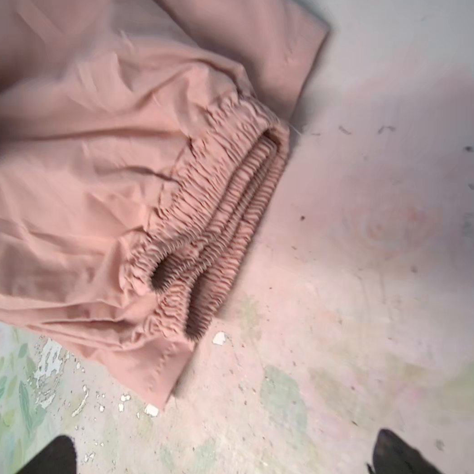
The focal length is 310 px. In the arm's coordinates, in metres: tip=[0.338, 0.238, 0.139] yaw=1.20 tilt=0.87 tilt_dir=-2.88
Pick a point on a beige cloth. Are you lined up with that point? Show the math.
Beige cloth: pixel (83, 234)
Spot straight below the gripper: (325, 390)
Offset right in the picture ≈ -0.137 m
Offset up in the picture ≈ 0.098 m
Picture right, in the arm's axes = (cos(yaw), sin(yaw)) = (cos(1.20), sin(1.20)) = (0.362, 0.932)
Picture up, in the arm's axes = (-sin(yaw), cos(yaw)) = (-0.932, 0.362)
Move = offset right × picture right + offset up × picture up = -0.137 × (0.362, 0.932) + 0.098 × (-0.932, 0.362) = (-0.141, -0.092) m
Target = tip + move = (0.338, 0.238) + (-0.141, -0.092) = (0.197, 0.146) m
Distance to move = √((-0.141)² + (-0.092)²) = 0.168 m
Lined up (within 0.02 m)? 0.168 ≥ 0.02, so no
